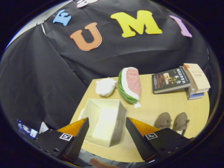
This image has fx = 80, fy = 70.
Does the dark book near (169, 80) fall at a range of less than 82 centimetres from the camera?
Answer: Yes.
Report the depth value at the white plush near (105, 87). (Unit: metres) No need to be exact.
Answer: 0.54 metres.
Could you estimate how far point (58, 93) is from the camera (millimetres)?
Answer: 788 millimetres.
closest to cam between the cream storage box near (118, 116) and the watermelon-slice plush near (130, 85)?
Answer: The cream storage box.
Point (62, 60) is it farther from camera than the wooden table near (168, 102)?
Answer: Yes.
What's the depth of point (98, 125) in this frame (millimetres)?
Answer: 412 millimetres.
